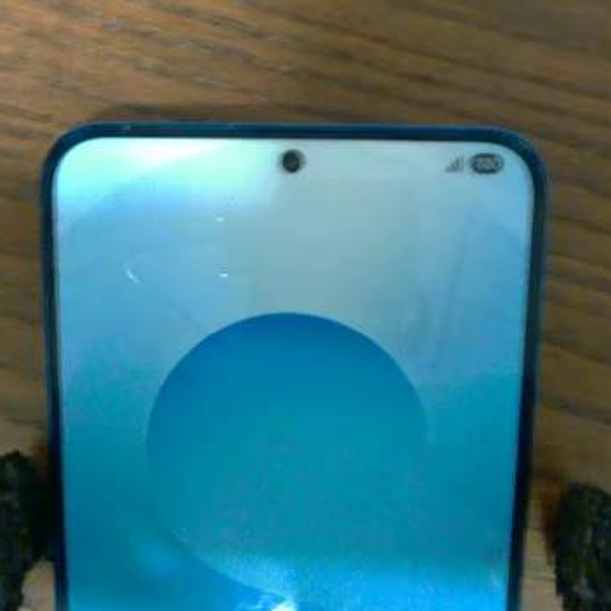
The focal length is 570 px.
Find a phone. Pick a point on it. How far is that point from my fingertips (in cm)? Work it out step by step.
Where the fingertips would meet: pixel (295, 513), depth ≈ 9.5 cm
Phone: pixel (294, 266), depth ≈ 8.4 cm
Forward = object depth - fingertip depth = 8.4 - 9.5 = -1.1 cm
Right of the fingertips ≈ 0.0 cm
Down from the fingertips ≈ -4.1 cm
Straight-line distance = √(forward² + right² + down²) = √((-1.1)² + 0.0² + (-4.1)²) = 4.2 cm
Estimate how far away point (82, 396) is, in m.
0.086
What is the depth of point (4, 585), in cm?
9.2
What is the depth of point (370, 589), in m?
0.090
